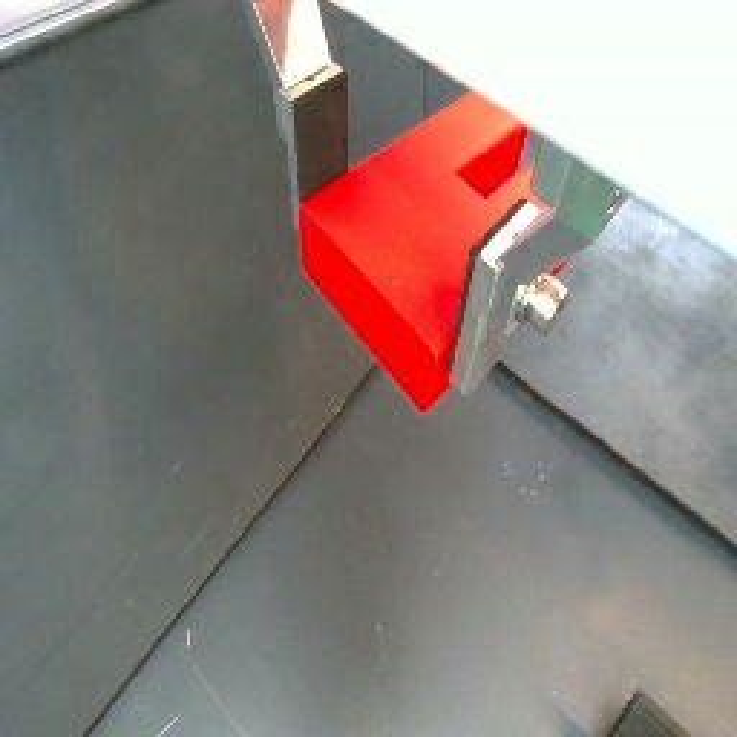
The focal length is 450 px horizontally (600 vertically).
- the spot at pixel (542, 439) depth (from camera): 0.33 m
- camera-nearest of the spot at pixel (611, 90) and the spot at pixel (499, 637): the spot at pixel (611, 90)
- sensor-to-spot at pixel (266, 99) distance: 0.28 m
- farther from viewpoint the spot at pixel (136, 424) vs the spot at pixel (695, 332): the spot at pixel (695, 332)
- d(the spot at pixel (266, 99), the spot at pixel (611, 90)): 0.25 m
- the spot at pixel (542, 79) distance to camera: 0.07 m
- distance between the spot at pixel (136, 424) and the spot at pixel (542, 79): 0.22 m
